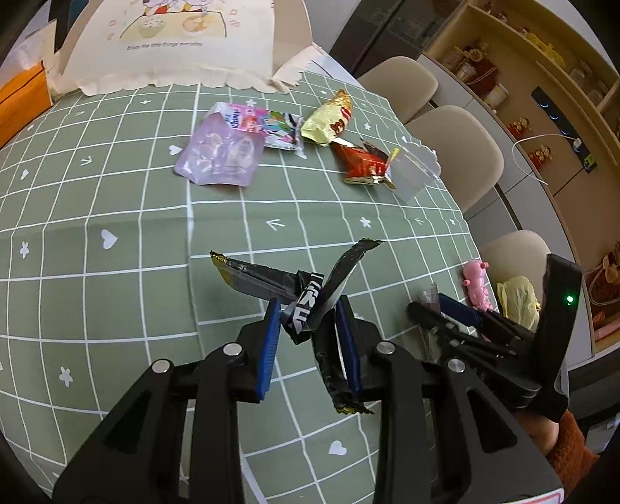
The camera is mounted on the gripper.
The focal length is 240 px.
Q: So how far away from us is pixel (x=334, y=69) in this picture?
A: 48.4 cm.
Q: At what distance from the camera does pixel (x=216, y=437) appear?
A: 3.9 cm.
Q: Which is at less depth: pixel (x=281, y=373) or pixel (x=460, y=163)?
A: Pixel (x=281, y=373).
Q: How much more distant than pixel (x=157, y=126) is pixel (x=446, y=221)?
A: 13.9 cm.
